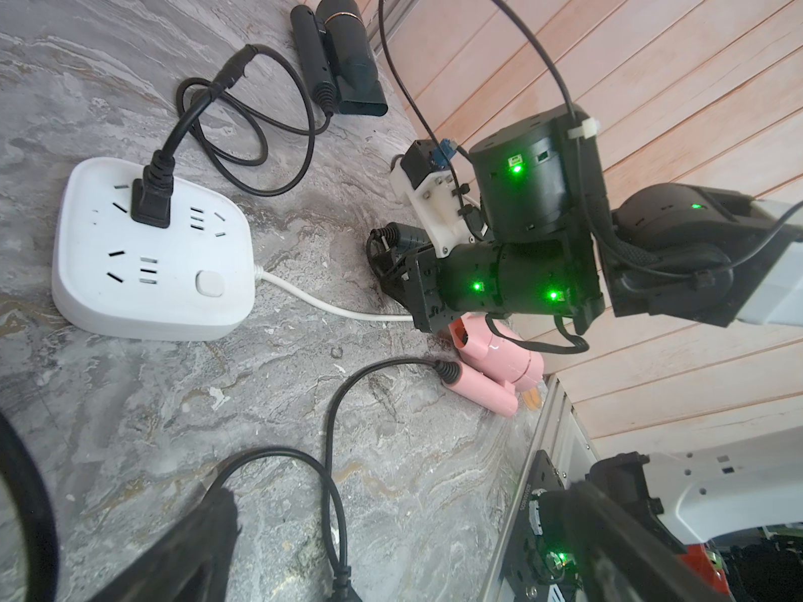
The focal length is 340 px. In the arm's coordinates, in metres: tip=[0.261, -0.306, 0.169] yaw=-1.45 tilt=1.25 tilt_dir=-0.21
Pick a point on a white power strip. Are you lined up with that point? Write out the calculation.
White power strip: at (144, 281)
Spot straight below the gripper: (207, 538)
Offset right in the picture ≈ -0.079 m
Offset up in the picture ≈ 0.104 m
Picture right, in the arm's axes = (cos(yaw), sin(yaw)) = (cos(-1.45), sin(-1.45)) = (0.121, -0.993)
Picture up, in the arm's axes = (-sin(yaw), cos(yaw)) = (0.993, 0.121)
Move = offset right × picture right + offset up × picture up = -0.079 × (0.121, -0.993) + 0.104 × (0.993, 0.121) = (0.094, 0.091) m
New position = tip + move = (0.261, -0.306) + (0.094, 0.091) = (0.355, -0.215) m
Length of the move = √(0.094² + 0.091²) = 0.131 m
Lined up (within 0.02 m)? 0.131 ≥ 0.02, so no
